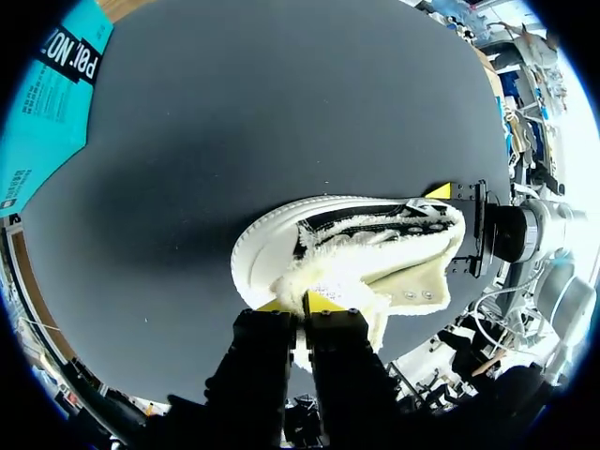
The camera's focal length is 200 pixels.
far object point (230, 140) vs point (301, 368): point (301, 368)
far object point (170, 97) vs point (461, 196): point (461, 196)
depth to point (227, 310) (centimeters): 19
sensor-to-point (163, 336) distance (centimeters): 17
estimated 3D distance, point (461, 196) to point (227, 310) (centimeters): 31
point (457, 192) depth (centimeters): 19
